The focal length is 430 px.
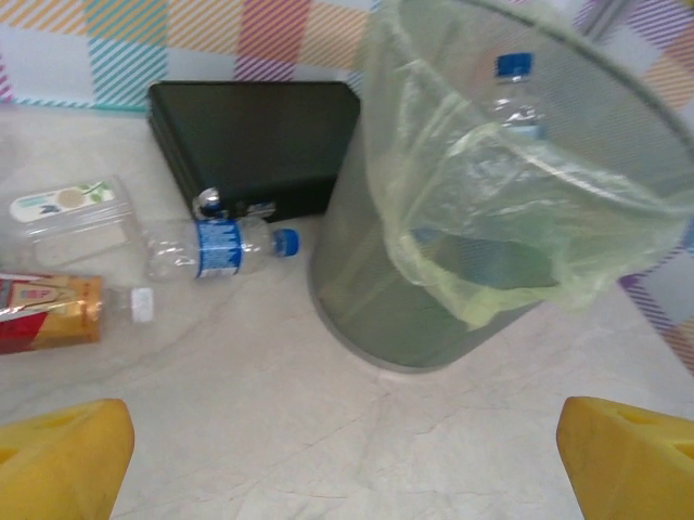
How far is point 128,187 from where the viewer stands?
477mm

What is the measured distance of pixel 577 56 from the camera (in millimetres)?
390

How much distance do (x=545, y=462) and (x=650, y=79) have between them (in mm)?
635

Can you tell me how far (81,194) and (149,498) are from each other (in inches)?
10.26

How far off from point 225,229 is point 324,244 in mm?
99

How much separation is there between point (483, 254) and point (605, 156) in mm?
216

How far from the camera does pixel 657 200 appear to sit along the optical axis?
23.2 cm

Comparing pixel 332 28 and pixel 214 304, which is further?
pixel 332 28

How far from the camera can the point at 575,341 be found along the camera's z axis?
56.4 centimetres

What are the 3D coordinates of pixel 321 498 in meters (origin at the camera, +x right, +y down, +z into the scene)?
(-0.016, 0.196, 0.348)

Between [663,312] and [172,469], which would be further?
[663,312]

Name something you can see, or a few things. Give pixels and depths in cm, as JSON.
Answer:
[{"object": "black case", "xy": [255, 141], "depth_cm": 49.3}, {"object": "red-labelled bottle", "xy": [49, 314], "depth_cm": 31.4}, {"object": "bin", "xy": [434, 314], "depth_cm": 34.6}, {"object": "blue-capped bottle", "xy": [222, 247], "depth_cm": 40.5}]

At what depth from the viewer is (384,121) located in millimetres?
260

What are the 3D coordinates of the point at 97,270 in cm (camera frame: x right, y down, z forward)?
(-23.3, 0.9, 40.4)

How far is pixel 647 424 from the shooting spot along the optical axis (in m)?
0.076

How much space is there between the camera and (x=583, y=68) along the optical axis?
0.390 metres

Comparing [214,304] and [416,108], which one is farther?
[214,304]

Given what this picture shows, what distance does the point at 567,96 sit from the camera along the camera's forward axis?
1.330 ft
